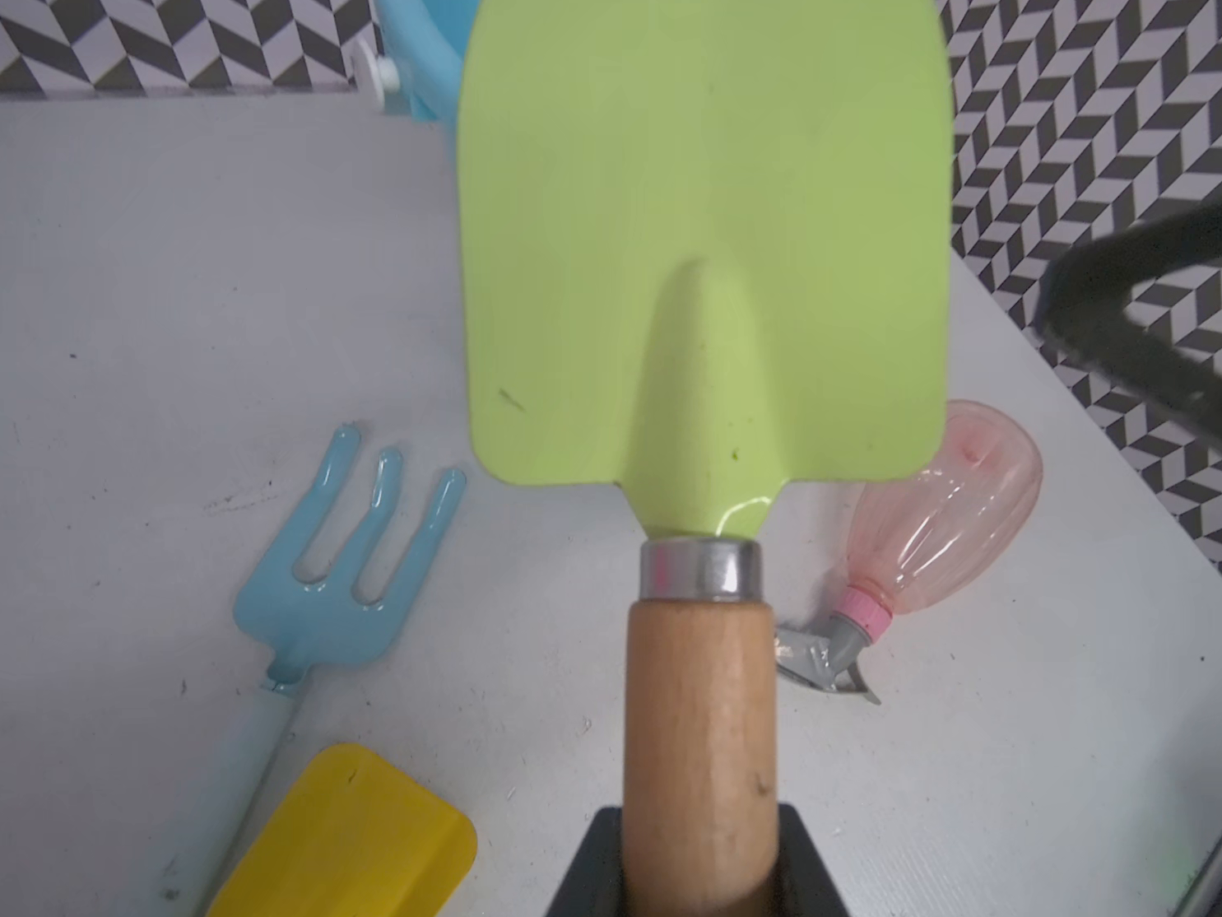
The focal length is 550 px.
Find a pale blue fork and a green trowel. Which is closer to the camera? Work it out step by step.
Pale blue fork: at (312, 620), depth ≈ 24.3 cm
Green trowel: at (707, 129), depth ≈ 8.4 cm
Comparison: 8.4 < 24.3
Closer to the camera: green trowel
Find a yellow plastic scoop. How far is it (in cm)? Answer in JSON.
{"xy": [355, 863], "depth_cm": 20.8}
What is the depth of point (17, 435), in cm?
25.1
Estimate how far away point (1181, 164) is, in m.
0.44
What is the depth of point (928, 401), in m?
0.09
